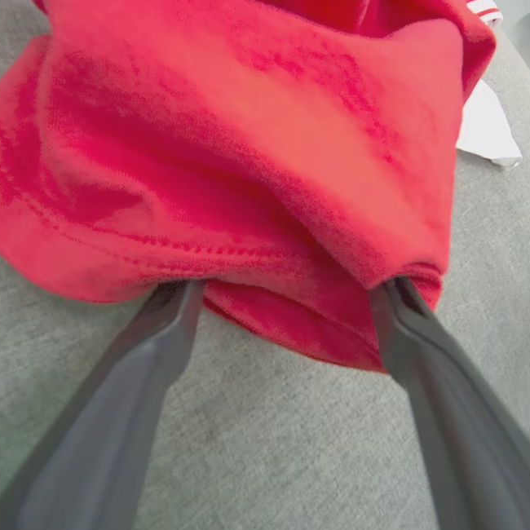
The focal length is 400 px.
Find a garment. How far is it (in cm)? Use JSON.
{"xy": [214, 143], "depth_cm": 8.0}
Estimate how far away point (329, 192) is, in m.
0.08
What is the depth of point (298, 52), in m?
0.09
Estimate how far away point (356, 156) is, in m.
0.09
